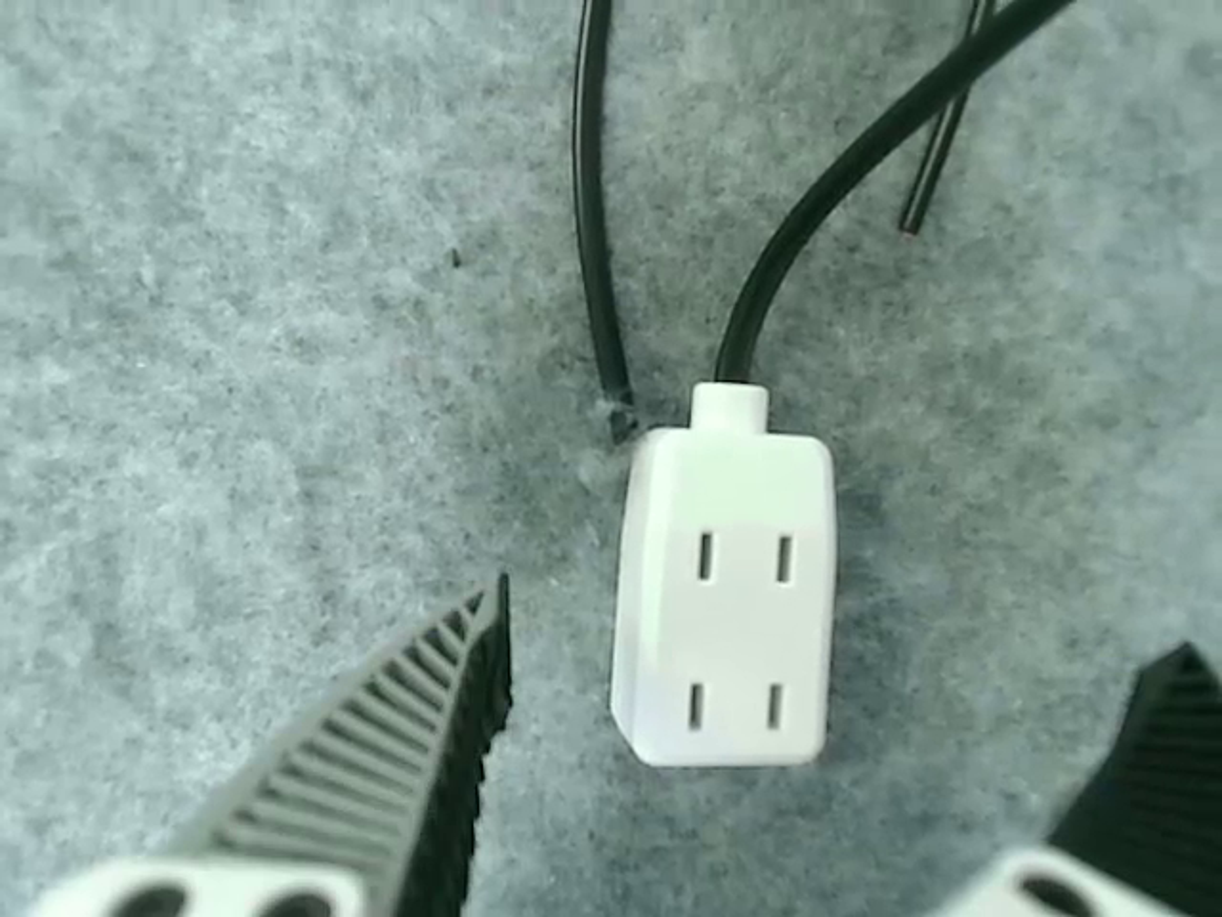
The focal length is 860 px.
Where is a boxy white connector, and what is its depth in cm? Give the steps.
Position in the image: (728, 543)
Opposite edges: (715, 764), (736, 385)
Size in the image = sqrt((736 - 715)^2 + (764 - 385)^2) = 380 px
Actual size ≈ 5.5 cm
Distance from the camera = focal length * actual size / size in the image = 860 * 5.5 / 380 = 12.4 cm
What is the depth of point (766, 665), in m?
0.123
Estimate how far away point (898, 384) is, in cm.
14.2
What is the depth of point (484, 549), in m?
0.141
